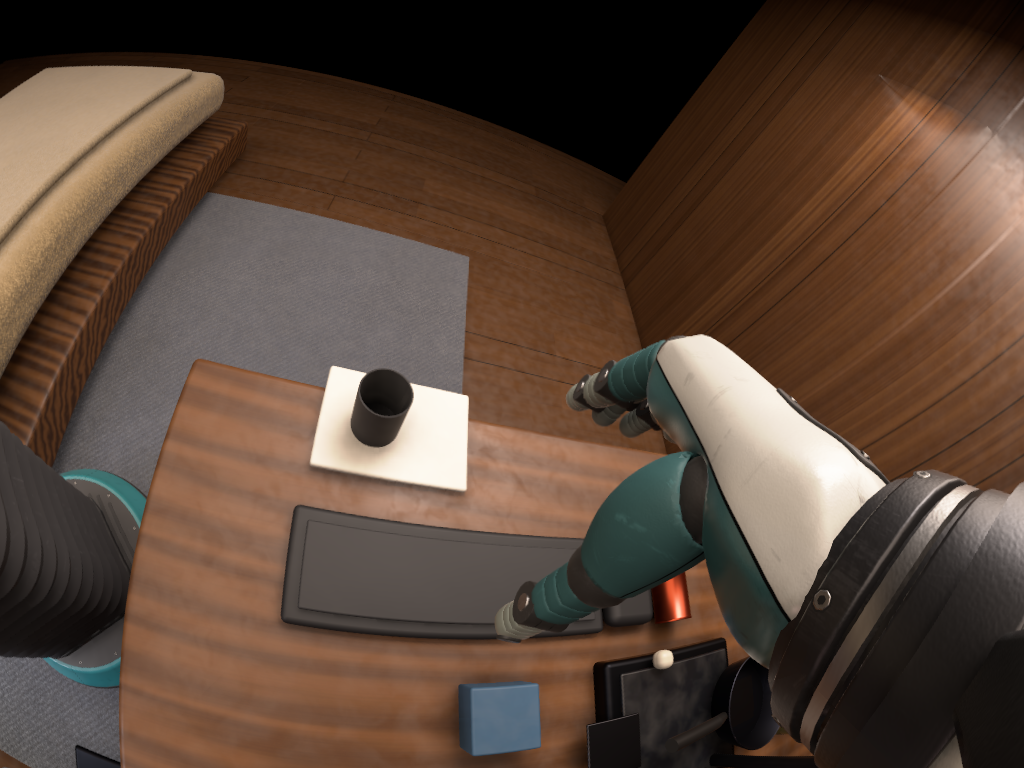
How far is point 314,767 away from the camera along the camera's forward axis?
1.008 feet

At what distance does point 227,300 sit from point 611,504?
1.688 m

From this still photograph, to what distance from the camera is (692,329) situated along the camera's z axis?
1946 mm

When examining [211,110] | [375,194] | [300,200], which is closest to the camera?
[211,110]

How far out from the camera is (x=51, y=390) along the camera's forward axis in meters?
0.702

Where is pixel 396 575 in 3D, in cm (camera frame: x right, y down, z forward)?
(-13.9, 23.1, 46.6)

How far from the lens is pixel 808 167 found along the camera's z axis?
1358mm

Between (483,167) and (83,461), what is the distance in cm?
276.9

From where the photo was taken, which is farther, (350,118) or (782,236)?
(350,118)

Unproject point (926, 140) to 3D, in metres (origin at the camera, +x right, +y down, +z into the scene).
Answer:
(1.479, -0.869, 0.816)

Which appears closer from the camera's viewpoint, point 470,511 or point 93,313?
point 470,511

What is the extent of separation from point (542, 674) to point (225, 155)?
2.304 metres

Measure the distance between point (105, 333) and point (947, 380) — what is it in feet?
8.766

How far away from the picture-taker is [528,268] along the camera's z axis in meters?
2.232

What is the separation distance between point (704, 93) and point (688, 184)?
702 mm

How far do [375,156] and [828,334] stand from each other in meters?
2.511

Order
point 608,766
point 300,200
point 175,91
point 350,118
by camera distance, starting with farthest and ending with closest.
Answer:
point 350,118 > point 300,200 > point 175,91 > point 608,766

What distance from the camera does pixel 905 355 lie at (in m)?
0.941

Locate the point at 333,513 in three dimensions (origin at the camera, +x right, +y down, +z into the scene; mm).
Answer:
(-220, 160, 478)

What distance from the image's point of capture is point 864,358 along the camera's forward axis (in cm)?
108.9

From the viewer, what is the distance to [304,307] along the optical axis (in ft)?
4.862

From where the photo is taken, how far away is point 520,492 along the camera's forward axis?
63.0cm

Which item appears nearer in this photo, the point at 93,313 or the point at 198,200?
the point at 93,313
